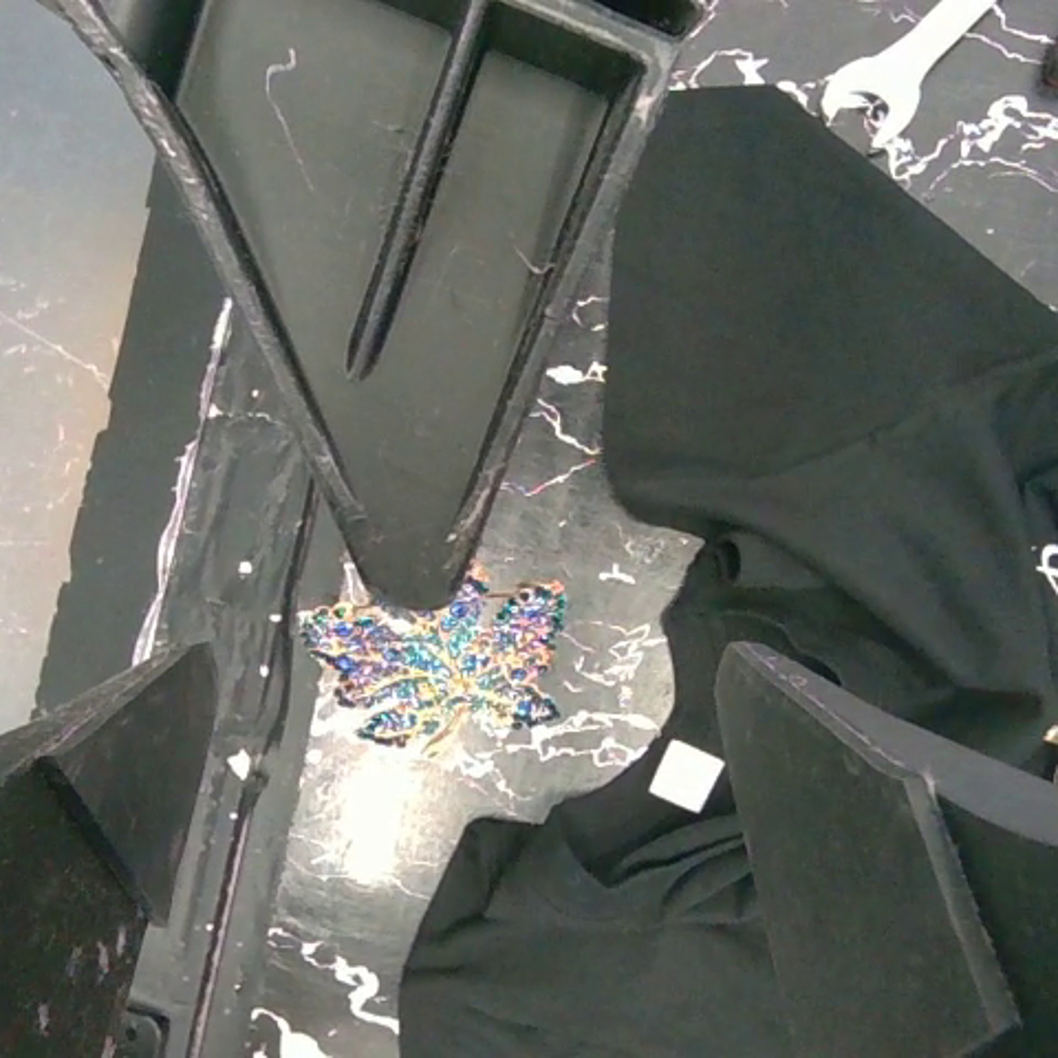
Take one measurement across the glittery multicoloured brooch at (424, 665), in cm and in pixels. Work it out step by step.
Actual size ≈ 3.5 cm
Endpoints: (339, 686), (554, 635)
Size in pixels = √((554 − 339)² + (686 − 635)²) = 221 px
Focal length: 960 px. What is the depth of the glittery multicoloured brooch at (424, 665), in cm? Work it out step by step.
Distance = focal length × actual size ÷ size in pixels = 960 × 3.5 ÷ 221 = 15.2 cm
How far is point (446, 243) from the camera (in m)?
0.125
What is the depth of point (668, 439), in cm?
45.4
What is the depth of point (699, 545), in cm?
45.0
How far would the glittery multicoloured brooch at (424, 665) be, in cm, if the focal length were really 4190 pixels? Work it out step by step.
Distance = focal length × actual size ÷ size in pixels = 4190 × 3.5 ÷ 221 = 66.4 cm
